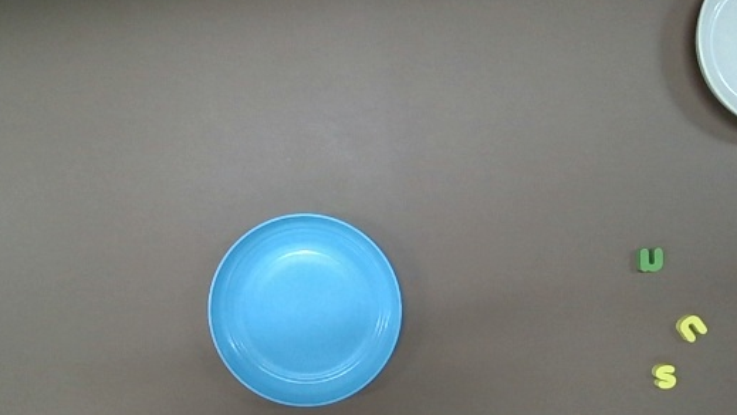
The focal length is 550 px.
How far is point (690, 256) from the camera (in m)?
0.571
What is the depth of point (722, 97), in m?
0.547
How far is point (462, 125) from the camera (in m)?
0.576
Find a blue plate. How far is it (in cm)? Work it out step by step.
Pixel: (303, 304)
Opposite edges: (209, 309), (401, 309)
Size in pixels = 401 - 209 = 192 px
Actual size ≈ 19.6 cm
Distance from the camera = focal length * actual size / size in pixels = 550 * 19.6 / 192 = 56.1 cm
